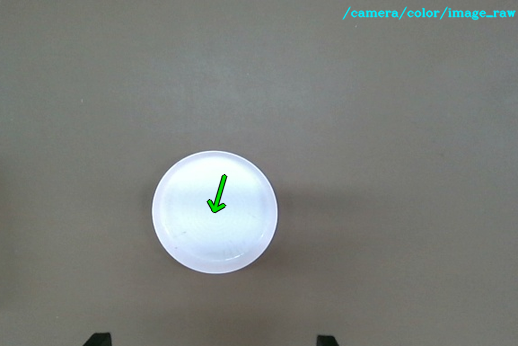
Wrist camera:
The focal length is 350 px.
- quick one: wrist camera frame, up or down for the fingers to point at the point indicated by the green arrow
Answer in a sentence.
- Pointing the TCP at the point indicated by the green arrow means moving it in the image up.
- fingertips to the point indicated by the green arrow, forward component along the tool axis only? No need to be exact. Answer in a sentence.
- Depth-wise, along the approach, the point indicated by the green arrow lies in front of the fingers by 37 cm.
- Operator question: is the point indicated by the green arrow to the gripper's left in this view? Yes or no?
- Yes
